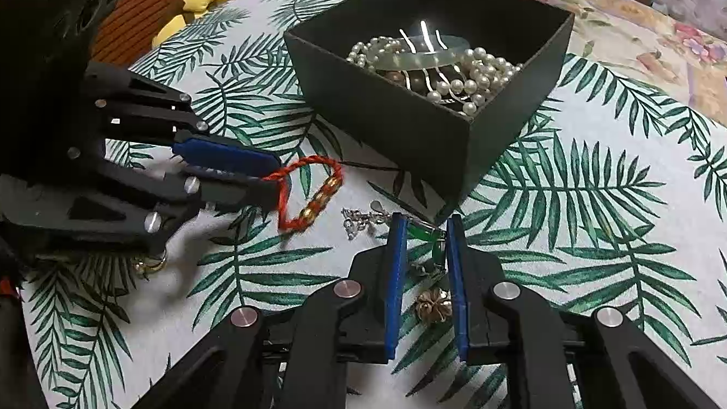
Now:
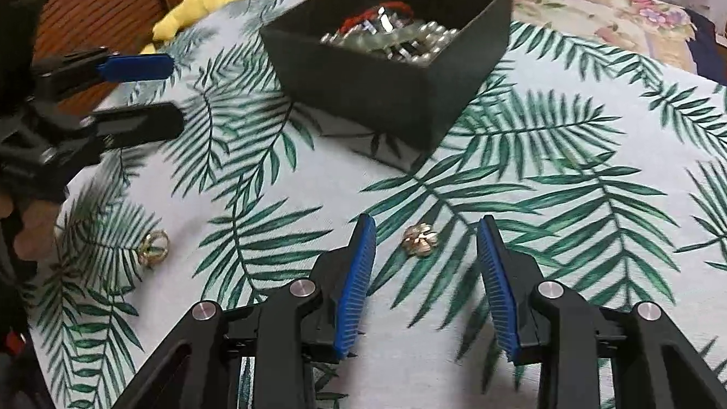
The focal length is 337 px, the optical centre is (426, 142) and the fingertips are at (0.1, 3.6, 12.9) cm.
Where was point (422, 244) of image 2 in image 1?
[434, 312]
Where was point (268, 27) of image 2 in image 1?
[295, 33]
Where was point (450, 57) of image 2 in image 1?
[497, 103]
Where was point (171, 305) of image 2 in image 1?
[164, 319]
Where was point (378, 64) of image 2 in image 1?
[418, 104]
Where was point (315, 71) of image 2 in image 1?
[342, 92]
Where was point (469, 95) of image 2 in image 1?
[510, 137]
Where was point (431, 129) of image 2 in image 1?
[464, 177]
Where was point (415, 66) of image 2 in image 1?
[459, 117]
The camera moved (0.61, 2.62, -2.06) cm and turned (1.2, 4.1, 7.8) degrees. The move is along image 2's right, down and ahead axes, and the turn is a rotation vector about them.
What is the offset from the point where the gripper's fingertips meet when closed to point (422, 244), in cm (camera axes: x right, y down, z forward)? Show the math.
Match in image 1: (434, 312)
Lens distortion: too large to triangulate
Depth ≈ 14.4 cm
Right of the camera = (x − centre x) × depth / focal length = (422 − 426) × 14.4 / 337 = -0.2 cm
Down from the camera = (y − centre y) × depth / focal length = (244 − 142) × 14.4 / 337 = 4.4 cm
From the fingertips = (right, down, depth) − fingertips = (-0.2, 4.4, 14.4) − (0.1, 3.6, 12.9) = (-0.3, 0.8, 1.5) cm
Between the fingers? maybe
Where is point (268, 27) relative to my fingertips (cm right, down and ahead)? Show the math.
Match in image 1: (295, 33)
Lens distortion: too large to triangulate
Depth ≈ 19.6 cm
Right of the camera ≈ -10.5 cm
Down from the camera ≈ -7.6 cm
From the fingertips = (right, down, depth) − fingertips = (-10.5, -7.6, 19.6) − (0.1, 3.6, 12.9) = (-10.6, -11.2, 6.7) cm
Between the fingers? no
